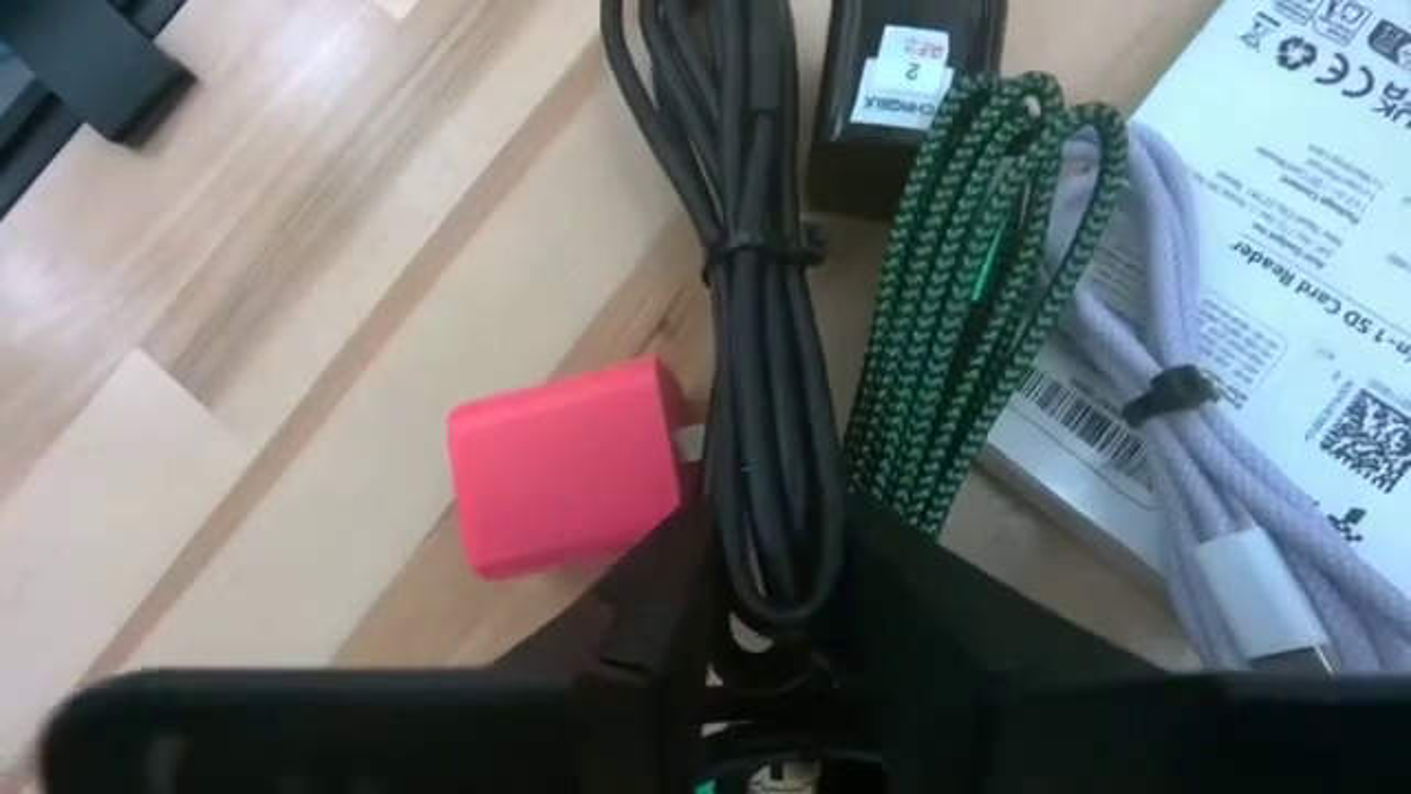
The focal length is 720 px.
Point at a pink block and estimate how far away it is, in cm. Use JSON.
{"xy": [567, 466], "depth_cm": 11.9}
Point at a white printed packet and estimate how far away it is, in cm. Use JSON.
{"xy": [1301, 331], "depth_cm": 12.6}
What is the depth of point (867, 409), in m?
0.118
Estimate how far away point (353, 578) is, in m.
0.156
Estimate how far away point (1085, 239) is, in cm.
11.4
